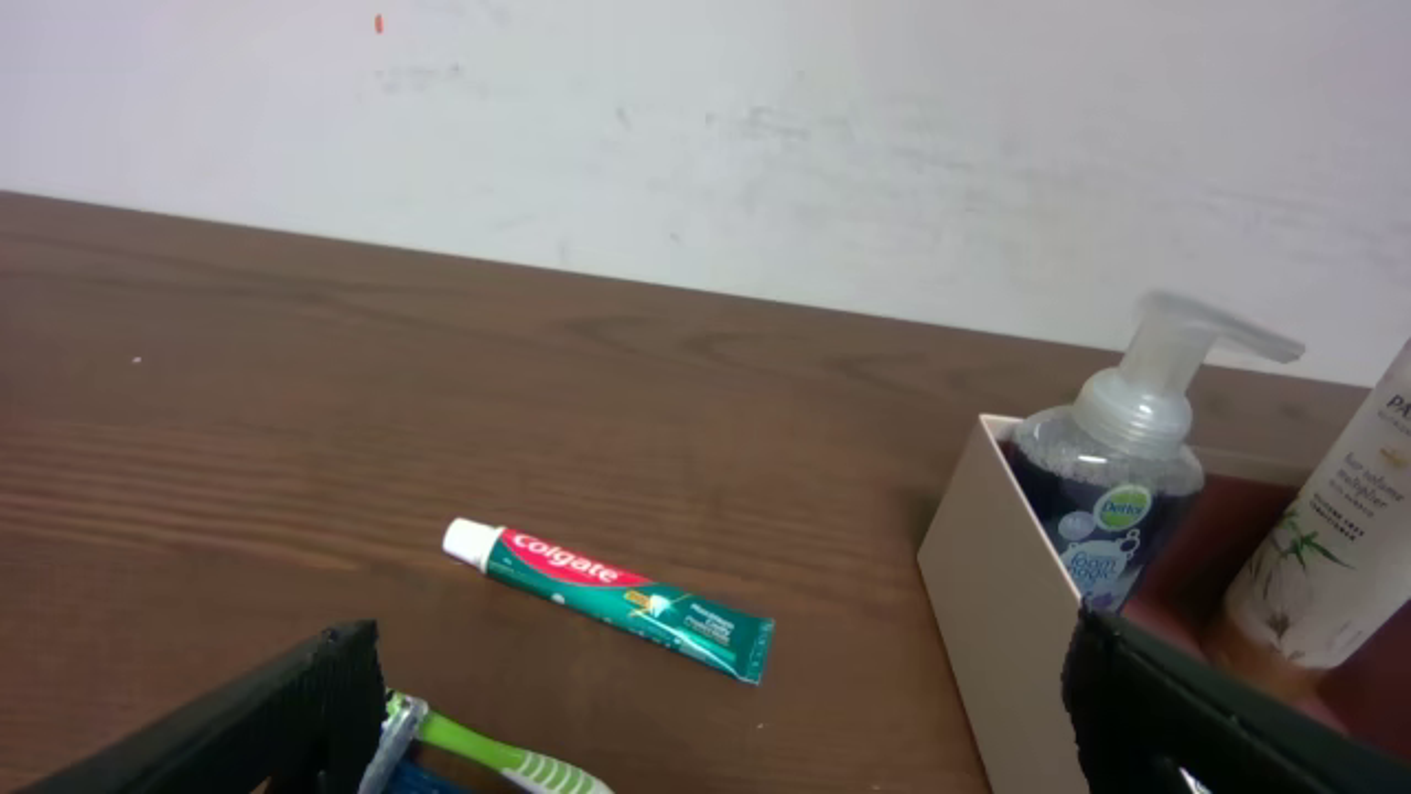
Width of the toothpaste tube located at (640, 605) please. 2.2cm
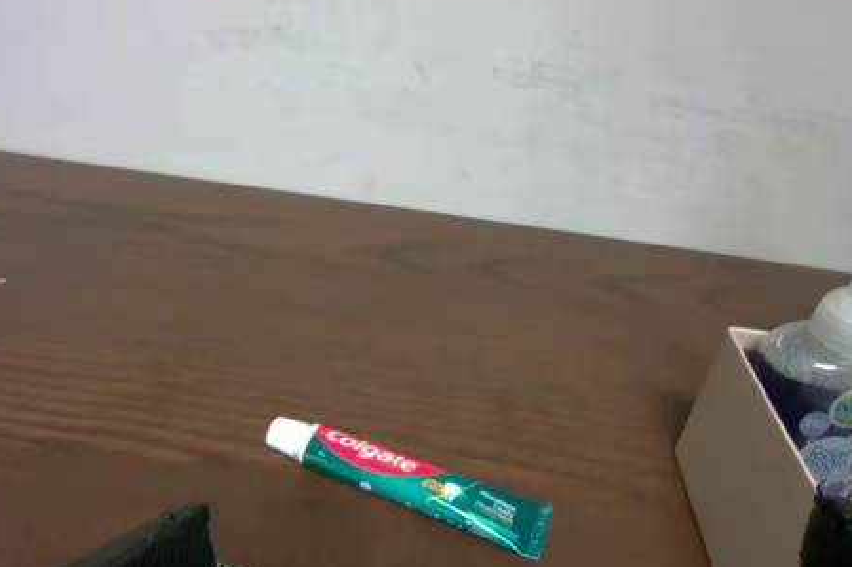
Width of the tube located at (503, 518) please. 2.3cm
